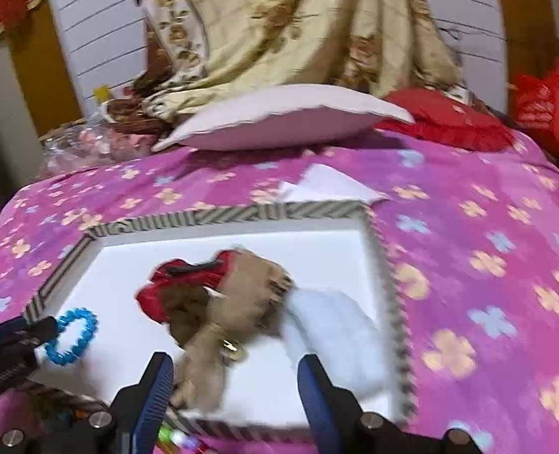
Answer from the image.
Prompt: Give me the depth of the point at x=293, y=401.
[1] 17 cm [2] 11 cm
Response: [1]

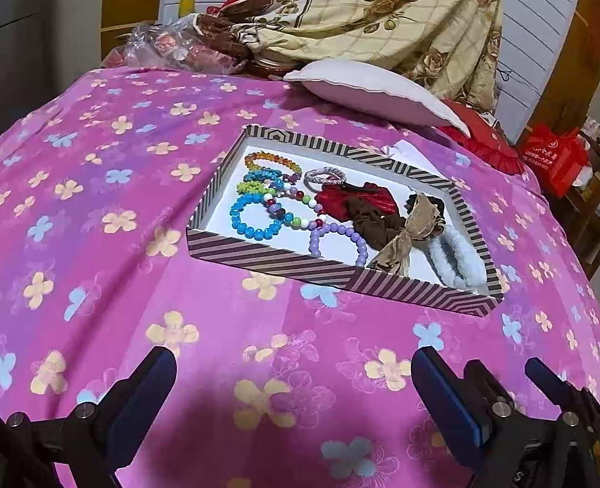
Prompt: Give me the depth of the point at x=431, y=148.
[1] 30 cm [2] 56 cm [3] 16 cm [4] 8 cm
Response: [2]

